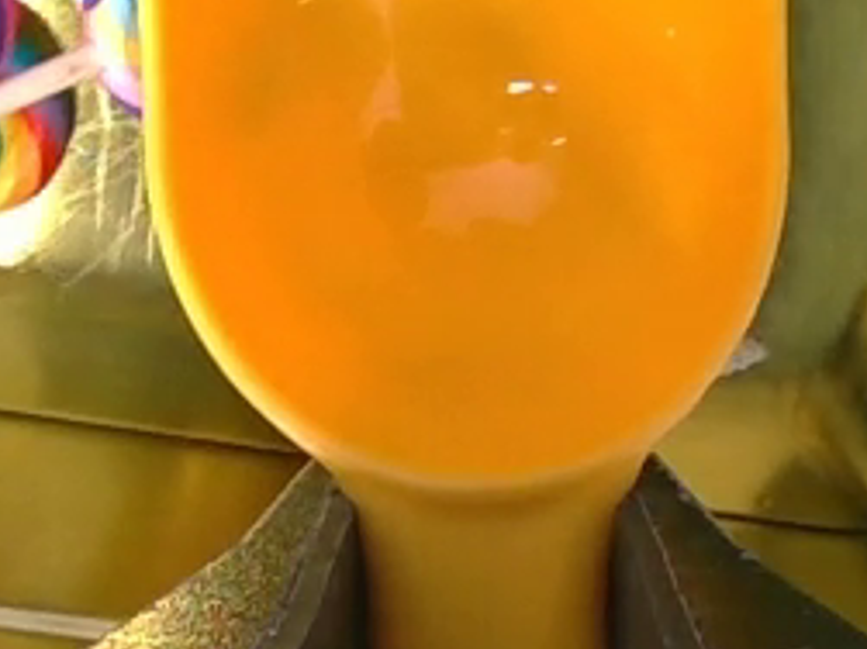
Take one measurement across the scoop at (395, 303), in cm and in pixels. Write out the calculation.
Physical span ≈ 5.2 cm
Edges: (187, 308), (757, 296)
Span in the image = sqrt((757 - 187)^2 + (308 - 296)^2) = 570 px
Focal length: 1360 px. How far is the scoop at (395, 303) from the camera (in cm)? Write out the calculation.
Depth = focal length * physical span / span in the image = 1360 * 5.2 / 570 = 12.4 cm
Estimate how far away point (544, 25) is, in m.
0.129
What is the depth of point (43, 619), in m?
0.148
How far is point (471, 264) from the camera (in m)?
0.126
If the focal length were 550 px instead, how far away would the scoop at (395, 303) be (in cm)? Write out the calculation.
Depth = focal length * physical span / span in the image = 550 * 5.2 / 570 = 5.0 cm
